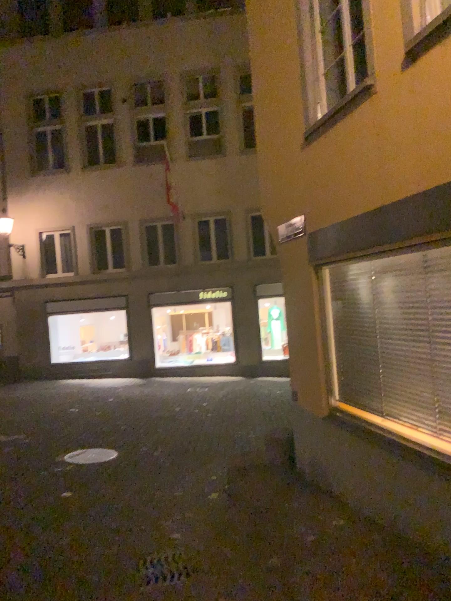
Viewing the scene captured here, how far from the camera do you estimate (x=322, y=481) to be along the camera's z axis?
4754 mm

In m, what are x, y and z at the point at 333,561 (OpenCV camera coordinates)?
(0.76, 1.87, 3.49)

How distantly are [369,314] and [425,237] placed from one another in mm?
1209

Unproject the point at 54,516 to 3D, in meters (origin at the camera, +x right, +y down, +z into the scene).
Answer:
(-1.60, 2.09, 4.69)

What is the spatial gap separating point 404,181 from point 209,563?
303cm

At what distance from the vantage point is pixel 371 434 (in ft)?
13.6

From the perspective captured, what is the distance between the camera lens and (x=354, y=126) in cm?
390

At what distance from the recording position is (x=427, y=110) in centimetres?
308

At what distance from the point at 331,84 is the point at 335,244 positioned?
1.45 m

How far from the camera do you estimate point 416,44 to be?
310 cm

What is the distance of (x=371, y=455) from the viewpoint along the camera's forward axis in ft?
13.1

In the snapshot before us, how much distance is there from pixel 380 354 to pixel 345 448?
0.89 m

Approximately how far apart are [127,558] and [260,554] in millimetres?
1034

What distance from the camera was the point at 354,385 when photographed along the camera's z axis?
4.62 metres

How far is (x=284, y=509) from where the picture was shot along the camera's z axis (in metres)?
4.47

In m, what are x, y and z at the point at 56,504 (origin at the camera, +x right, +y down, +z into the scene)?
(-1.67, 2.10, 4.97)

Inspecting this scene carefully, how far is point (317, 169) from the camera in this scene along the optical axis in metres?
4.55
